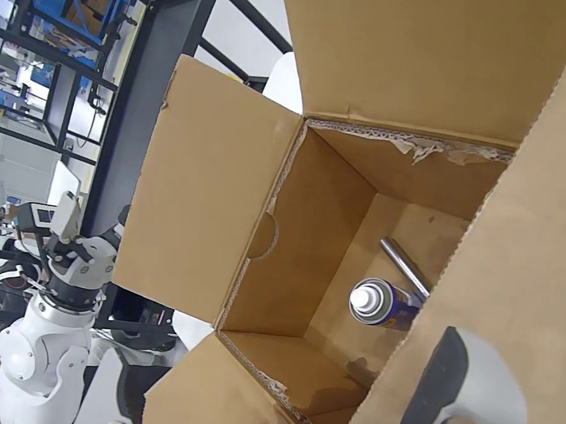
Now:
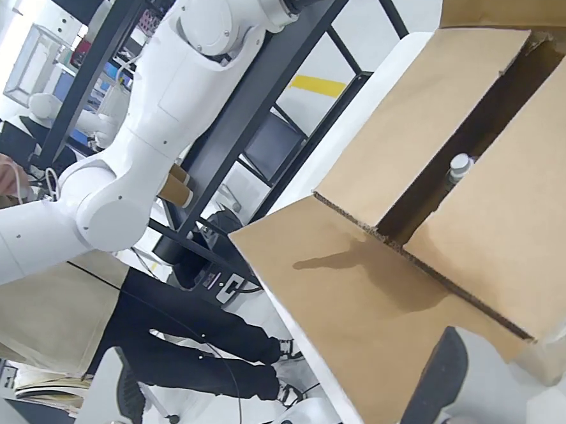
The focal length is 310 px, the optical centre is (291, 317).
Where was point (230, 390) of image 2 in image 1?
out of view
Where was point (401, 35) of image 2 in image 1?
[278, 47]
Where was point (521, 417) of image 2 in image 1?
moved
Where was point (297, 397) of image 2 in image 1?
hidden
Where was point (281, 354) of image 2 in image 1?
hidden
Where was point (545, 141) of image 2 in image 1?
hidden
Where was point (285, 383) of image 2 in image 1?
hidden
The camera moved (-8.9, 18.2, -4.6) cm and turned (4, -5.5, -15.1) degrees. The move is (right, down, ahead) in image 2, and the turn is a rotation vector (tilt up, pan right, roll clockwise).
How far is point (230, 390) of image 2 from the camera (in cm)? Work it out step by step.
Same point in image 1: out of view, so can't triangulate
Depth ≈ 119.3 cm
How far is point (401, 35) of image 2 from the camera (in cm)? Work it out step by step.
Same point in image 1: (278, 47)
Lens distortion: too large to triangulate
Depth ≈ 68.9 cm
